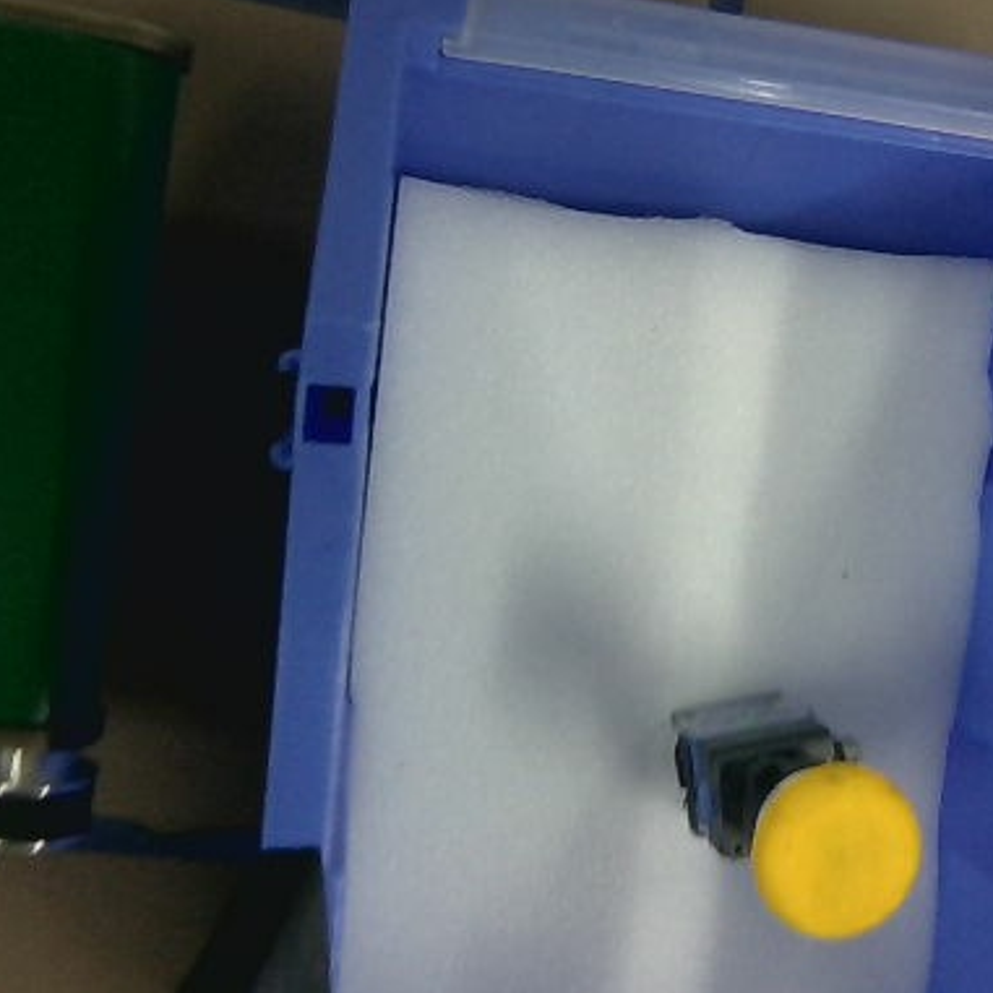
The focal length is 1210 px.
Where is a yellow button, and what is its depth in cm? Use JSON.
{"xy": [837, 835], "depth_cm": 26.4}
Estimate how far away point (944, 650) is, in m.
0.35
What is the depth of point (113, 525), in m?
0.27
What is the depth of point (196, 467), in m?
0.34
